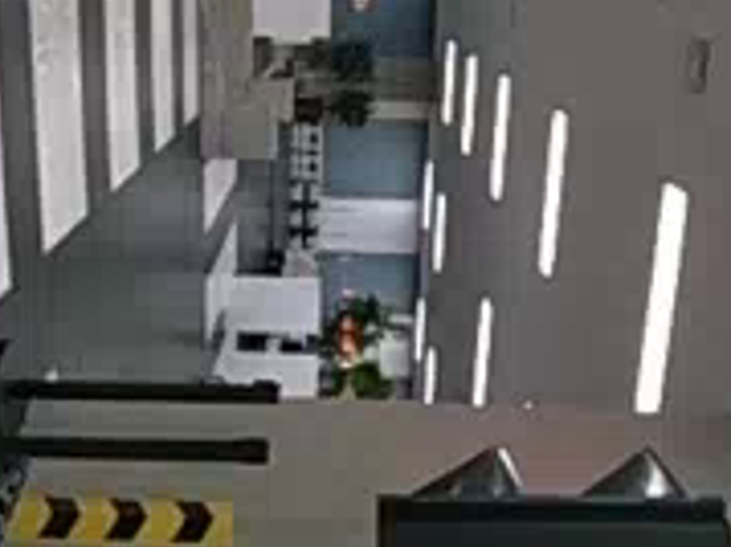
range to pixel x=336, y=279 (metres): 13.92
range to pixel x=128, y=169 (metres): 4.36
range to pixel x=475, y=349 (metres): 9.55
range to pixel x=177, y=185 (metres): 5.69
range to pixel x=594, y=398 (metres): 5.51
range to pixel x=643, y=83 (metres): 4.75
